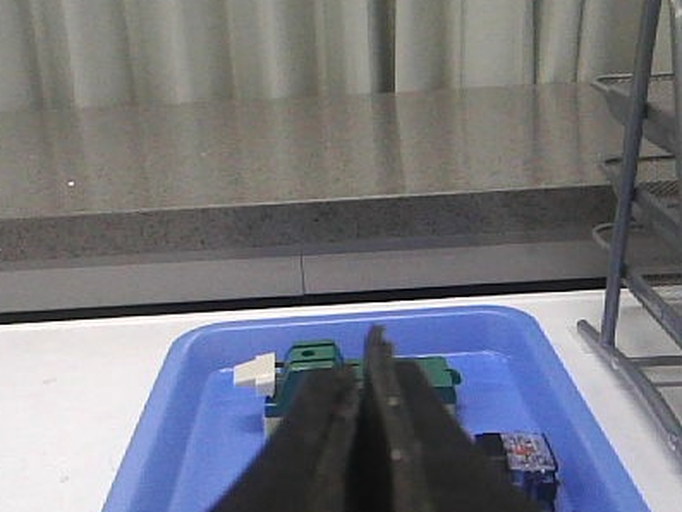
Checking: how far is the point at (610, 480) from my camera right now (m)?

0.423m

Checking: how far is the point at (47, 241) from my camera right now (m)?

0.719m

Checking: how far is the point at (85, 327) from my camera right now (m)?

0.725m

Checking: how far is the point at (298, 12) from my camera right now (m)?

1.273m

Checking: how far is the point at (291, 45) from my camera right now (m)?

1.277m

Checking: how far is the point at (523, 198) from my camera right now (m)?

0.701m

